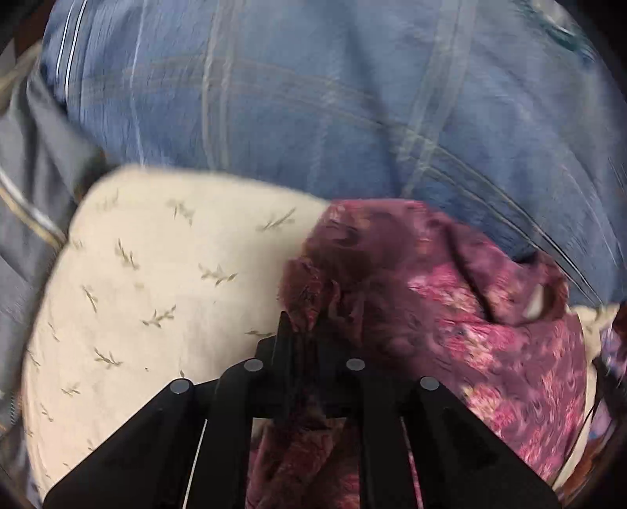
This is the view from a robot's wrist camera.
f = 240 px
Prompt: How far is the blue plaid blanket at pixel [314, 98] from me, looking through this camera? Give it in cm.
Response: 12 cm.

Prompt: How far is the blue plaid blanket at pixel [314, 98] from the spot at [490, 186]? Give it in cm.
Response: 14 cm.

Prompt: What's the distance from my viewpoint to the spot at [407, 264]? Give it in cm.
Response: 14 cm.

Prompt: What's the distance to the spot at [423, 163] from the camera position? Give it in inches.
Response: 5 in.

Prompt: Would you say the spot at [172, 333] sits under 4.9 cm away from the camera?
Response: Nope.

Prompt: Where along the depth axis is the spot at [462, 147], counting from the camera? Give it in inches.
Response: 5 in.

